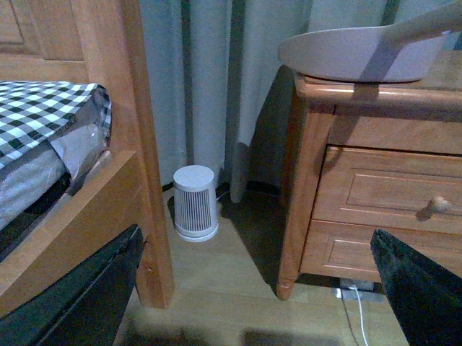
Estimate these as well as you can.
Which way along the image's horizontal axis does the black-and-white checked bedcover located at [36, 108] need to go to meet the pan located at [398, 52]? Reply with left or right. right
If the pan located at [398, 52] is your reference, is the black-and-white checked bedcover located at [36, 108] up or down in this image? down
